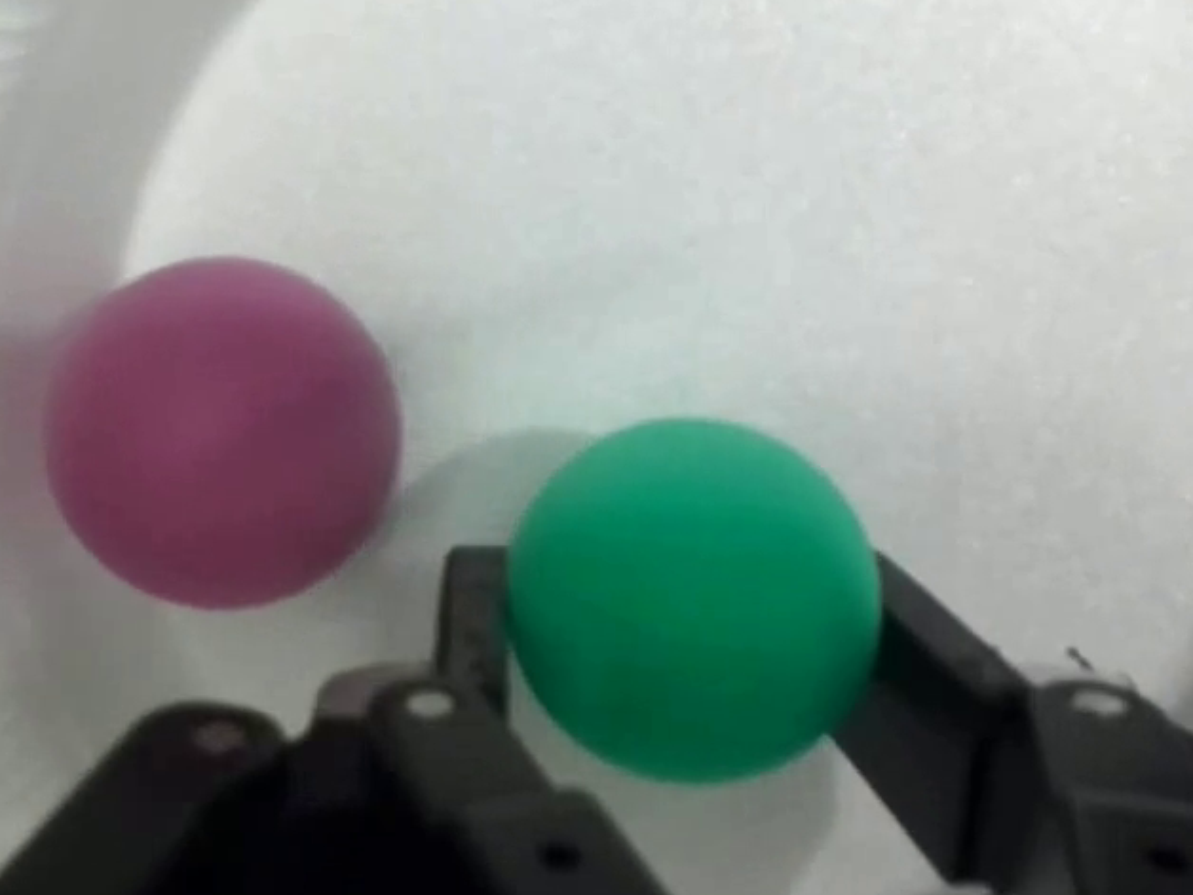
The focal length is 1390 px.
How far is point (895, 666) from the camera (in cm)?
14.8
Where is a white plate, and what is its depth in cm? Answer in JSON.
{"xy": [981, 122], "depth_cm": 17.5}
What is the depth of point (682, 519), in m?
0.14
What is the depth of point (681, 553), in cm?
14.1
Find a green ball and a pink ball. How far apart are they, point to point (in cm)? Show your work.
Green ball: at (694, 601), depth ≈ 14.0 cm
Pink ball: at (221, 439), depth ≈ 14.3 cm
Difference across the image ≈ 5.1 cm
Depth difference = 14.3 − 14.0 = 0.3 cm
Total distance = √(difference across the image² + depth difference²) = √(5.1² + 0.3²) = 5.1 cm
